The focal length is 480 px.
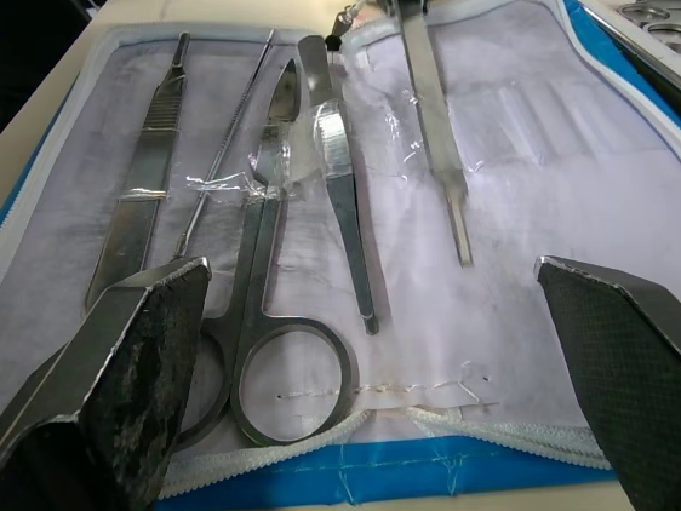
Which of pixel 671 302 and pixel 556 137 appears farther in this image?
pixel 556 137

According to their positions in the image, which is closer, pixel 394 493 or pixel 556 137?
pixel 394 493

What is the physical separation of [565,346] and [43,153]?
0.142 metres

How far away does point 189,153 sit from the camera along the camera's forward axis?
5.22 inches

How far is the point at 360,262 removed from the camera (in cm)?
10.5

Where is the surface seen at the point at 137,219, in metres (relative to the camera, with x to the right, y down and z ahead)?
(-0.051, -0.009, 0.116)

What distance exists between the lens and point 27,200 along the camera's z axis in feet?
0.396

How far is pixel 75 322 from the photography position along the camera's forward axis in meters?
0.099

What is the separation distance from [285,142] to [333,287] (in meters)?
0.052

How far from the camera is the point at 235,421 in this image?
0.085 m

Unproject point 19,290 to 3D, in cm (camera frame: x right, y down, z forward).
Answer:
(-7.1, 0.8, 10.3)

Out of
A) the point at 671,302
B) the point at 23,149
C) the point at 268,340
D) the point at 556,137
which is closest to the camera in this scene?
the point at 671,302

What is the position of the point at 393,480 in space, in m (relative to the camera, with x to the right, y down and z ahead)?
(0.009, 0.037, 0.080)

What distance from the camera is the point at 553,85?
0.447ft

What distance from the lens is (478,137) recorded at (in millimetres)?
126

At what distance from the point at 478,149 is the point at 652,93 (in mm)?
63

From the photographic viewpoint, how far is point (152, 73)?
0.528 feet

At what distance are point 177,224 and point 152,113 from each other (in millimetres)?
50

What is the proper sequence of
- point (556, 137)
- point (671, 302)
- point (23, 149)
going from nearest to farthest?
1. point (671, 302)
2. point (556, 137)
3. point (23, 149)

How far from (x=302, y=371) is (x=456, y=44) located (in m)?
0.121

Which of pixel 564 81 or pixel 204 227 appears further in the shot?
pixel 564 81

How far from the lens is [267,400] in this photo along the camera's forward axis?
0.087 meters

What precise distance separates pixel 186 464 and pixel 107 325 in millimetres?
31
